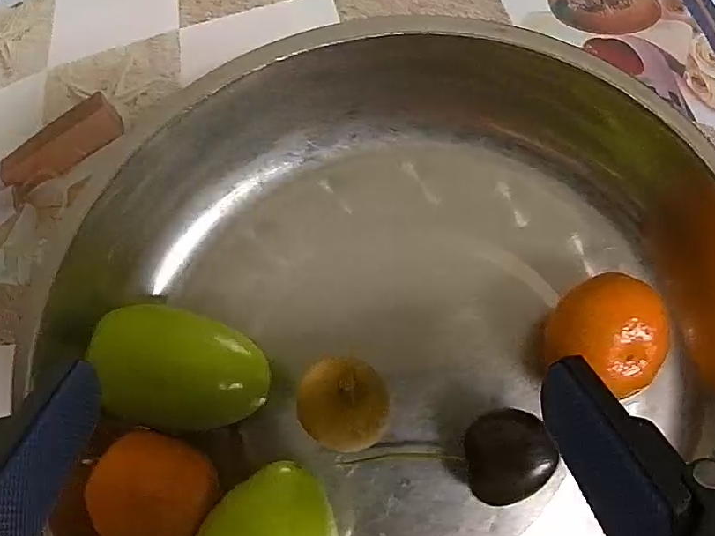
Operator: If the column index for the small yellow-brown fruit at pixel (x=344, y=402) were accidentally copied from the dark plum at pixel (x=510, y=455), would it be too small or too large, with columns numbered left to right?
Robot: Too large.
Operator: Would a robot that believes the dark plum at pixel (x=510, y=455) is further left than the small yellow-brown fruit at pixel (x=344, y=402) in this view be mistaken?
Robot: Yes.
